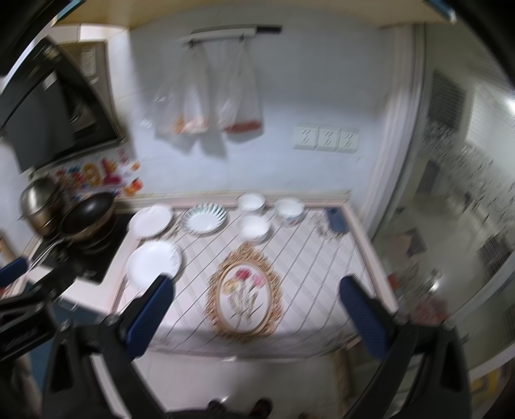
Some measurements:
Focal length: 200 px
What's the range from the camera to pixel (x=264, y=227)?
70.0cm
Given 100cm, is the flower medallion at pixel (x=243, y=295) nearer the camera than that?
yes
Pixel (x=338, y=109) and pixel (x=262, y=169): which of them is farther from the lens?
pixel (x=262, y=169)
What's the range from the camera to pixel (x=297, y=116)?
64.8cm
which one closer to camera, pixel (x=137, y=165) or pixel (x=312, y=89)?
pixel (x=312, y=89)
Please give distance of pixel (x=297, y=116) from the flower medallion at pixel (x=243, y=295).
62.9cm
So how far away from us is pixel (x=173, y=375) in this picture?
87.3cm
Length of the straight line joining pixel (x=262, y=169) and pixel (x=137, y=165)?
55.9cm
